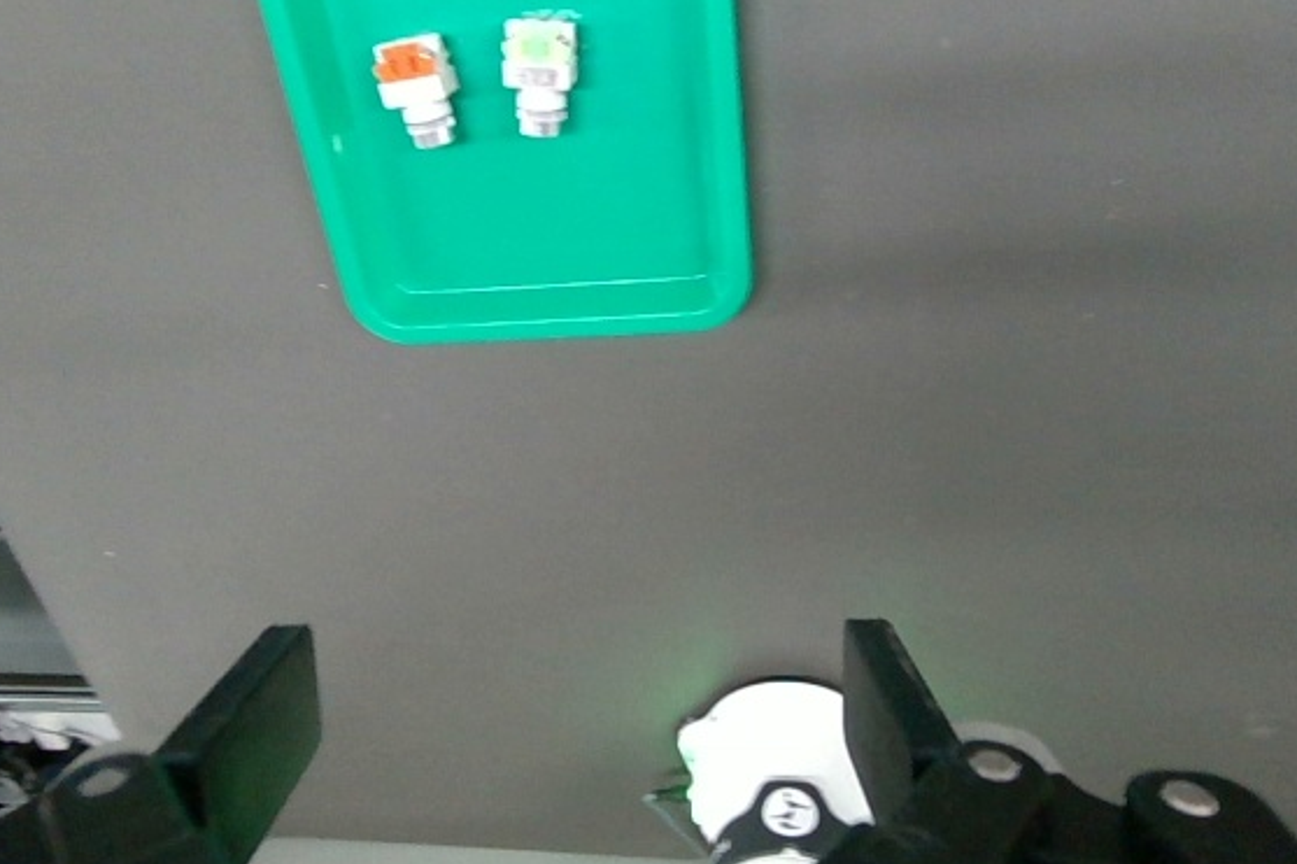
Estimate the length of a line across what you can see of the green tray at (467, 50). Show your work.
Real size ≈ 26.5 cm
Edge pixels: (278, 63), (733, 34)
Apparent size = √((733 - 278)² + (63 - 34)²) = 456 px
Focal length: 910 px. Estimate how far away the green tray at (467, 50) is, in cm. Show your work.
Distance = focal length × real size / apparent size = 910 × 26.5 / 456 = 52.9 cm
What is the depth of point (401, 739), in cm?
85.5
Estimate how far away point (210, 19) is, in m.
0.549
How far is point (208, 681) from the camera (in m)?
0.852
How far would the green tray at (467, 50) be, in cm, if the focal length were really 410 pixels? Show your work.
Distance = focal length × real size / apparent size = 410 × 26.5 / 456 = 23.8 cm
